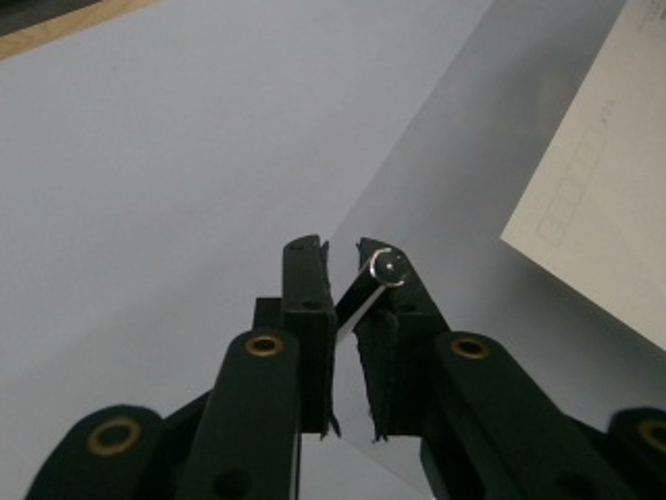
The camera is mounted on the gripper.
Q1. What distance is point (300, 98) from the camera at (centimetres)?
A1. 28.6 cm, roughly.

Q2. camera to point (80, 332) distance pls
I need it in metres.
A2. I'd estimate 0.197 m.

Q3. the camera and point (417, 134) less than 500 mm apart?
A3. yep

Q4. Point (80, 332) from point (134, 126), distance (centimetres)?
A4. Close to 13.4 cm.

